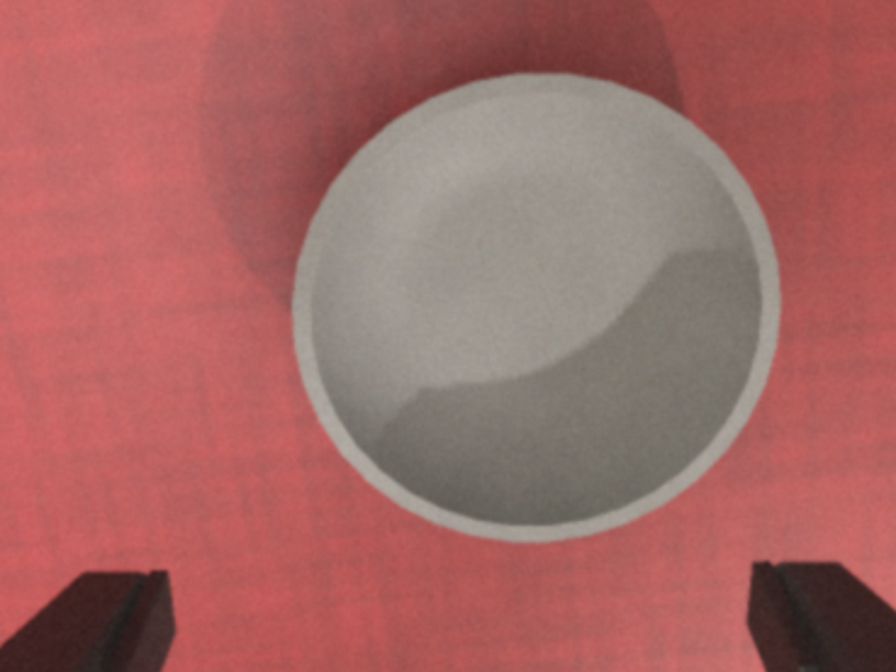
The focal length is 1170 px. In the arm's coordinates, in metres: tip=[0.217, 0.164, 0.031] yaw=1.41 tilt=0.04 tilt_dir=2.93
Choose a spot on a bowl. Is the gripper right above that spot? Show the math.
Bowl: pixel (536, 308)
Where the gripper would land: (455, 338)
Offset right in the image ≈ 0.014 m
Offset up in the image ≈ 0.005 m
Image right, in the arm's axes = (cos(yaw), sin(yaw)) = (cos(1.41), sin(1.41)) = (0.160, 0.987)
Image up, in the arm's axes = (-sin(yaw), cos(yaw)) = (-0.987, 0.160)
Move = offset right × image right + offset up × image up = 0.014 × (0.160, 0.987) + 0.005 × (-0.987, 0.160) = (-0.003, 0.015) m
Target = tip + move = (0.217, 0.164) + (-0.003, 0.015) = (0.214, 0.179) m
Length of the move = √((-0.003)² + 0.015²) = 0.015 m
Lined up (within 0.02 m)? 0.015 < 0.02, so yes
